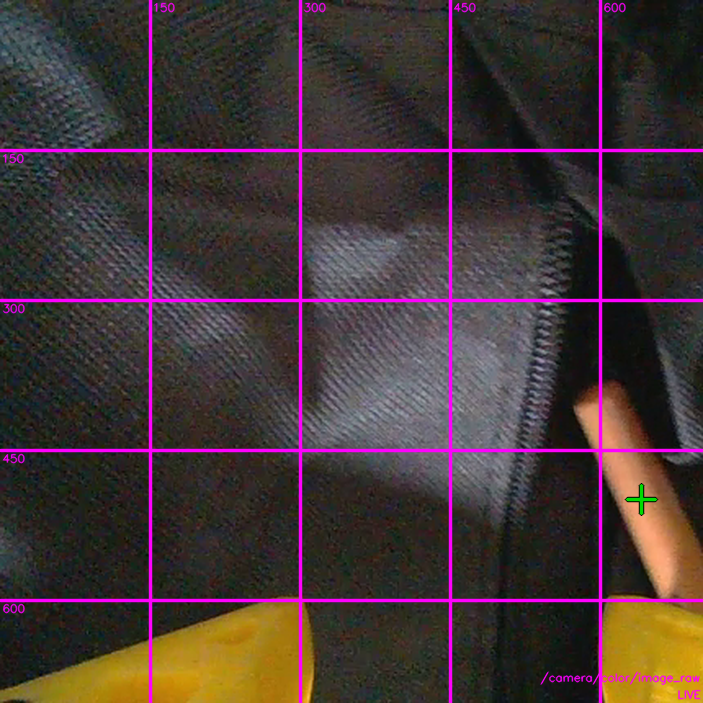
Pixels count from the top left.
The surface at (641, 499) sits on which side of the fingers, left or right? right
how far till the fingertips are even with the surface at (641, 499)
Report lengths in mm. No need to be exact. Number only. 31
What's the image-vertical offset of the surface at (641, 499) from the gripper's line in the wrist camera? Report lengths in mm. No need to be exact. up by 1
